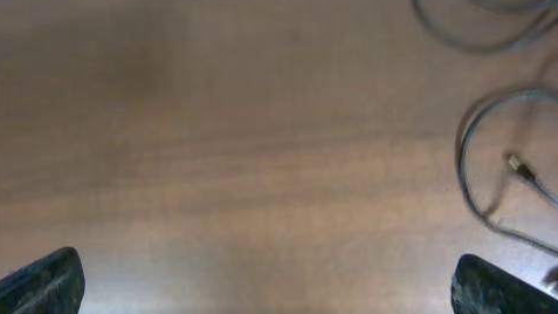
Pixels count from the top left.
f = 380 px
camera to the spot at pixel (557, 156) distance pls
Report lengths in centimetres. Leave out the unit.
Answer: 41.3
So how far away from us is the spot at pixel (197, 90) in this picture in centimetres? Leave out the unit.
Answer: 52.1
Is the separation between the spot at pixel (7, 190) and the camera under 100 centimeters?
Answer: yes
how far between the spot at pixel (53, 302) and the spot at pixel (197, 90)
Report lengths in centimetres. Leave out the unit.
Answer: 46.1
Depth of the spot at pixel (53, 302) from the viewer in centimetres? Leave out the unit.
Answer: 8.1
